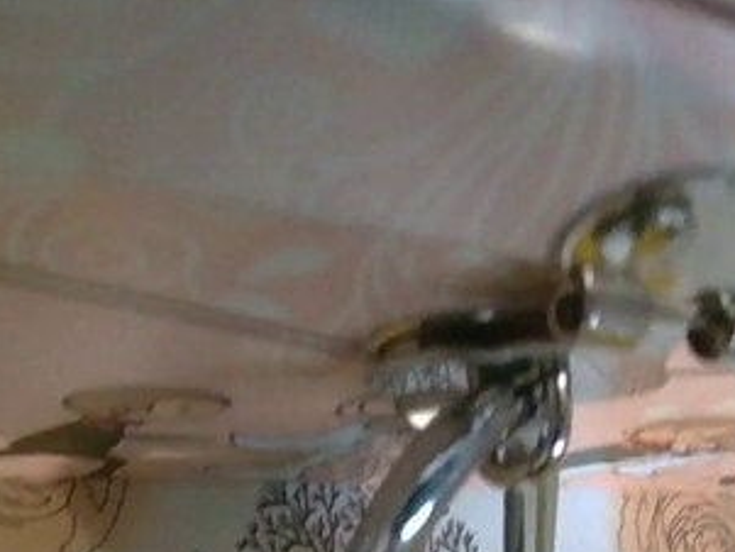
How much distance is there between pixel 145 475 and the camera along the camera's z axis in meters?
0.10

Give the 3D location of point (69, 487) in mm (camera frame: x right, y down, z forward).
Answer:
(-33, 23, 103)

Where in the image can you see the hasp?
[724, 252]

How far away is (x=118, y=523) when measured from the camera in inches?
4.09

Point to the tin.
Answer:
(40, 96)

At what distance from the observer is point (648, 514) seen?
143mm

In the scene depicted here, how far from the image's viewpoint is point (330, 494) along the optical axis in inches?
4.64

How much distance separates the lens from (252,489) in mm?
113

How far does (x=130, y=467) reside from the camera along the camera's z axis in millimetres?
98

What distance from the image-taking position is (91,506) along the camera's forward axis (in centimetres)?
10.3

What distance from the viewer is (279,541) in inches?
4.42

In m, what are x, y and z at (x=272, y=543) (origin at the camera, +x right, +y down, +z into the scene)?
(-0.012, 0.032, 0.112)
